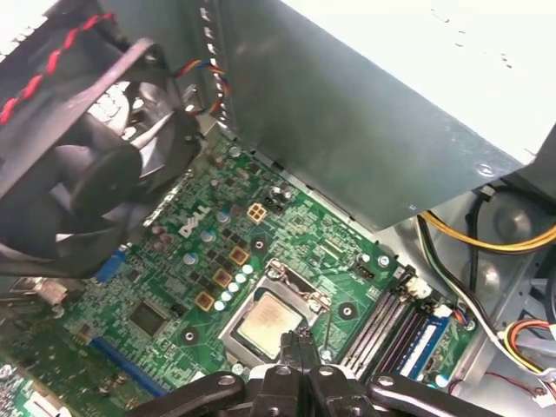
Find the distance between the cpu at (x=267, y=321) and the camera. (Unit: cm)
about 22.9 cm
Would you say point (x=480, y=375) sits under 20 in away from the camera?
yes
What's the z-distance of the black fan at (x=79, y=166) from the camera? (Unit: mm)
about 130 mm
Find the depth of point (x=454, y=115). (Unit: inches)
about 4.5 in
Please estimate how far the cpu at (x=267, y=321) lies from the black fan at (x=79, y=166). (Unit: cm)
about 15.0 cm
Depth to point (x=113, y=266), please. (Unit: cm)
about 23.4 cm
